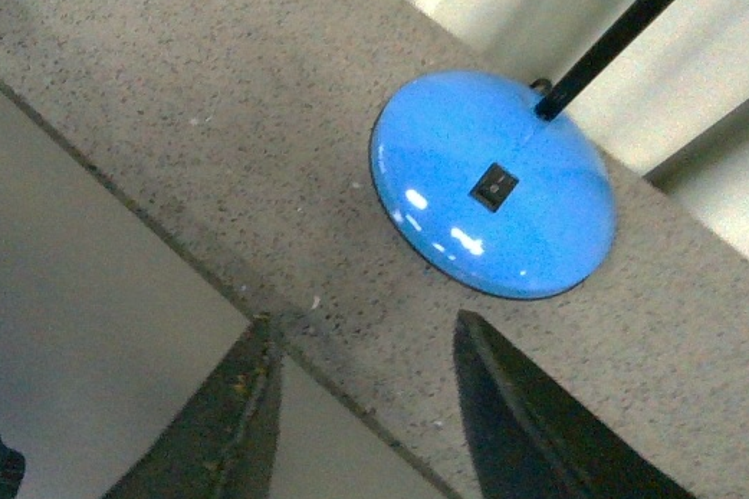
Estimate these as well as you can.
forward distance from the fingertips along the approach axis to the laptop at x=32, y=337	7.9 cm
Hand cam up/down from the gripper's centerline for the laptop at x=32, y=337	Down
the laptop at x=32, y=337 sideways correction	11.0 cm left
